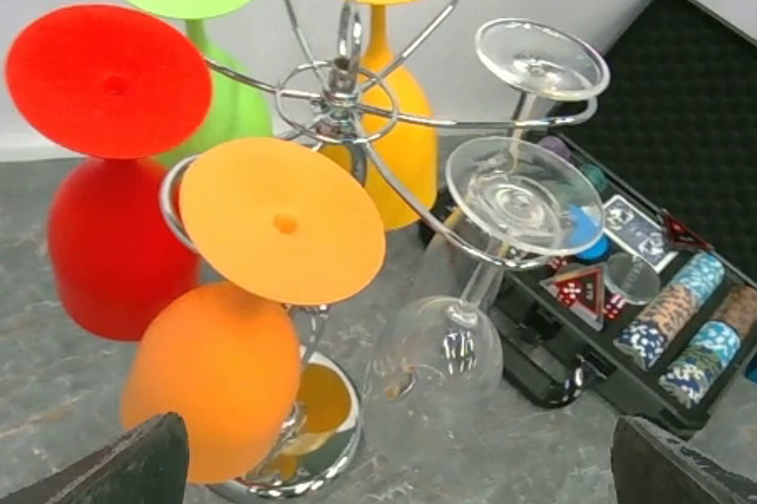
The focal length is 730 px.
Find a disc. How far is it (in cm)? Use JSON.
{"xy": [106, 71], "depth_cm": 28.2}
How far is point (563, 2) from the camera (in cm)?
78.8
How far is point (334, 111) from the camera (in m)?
0.329
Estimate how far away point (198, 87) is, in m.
0.289
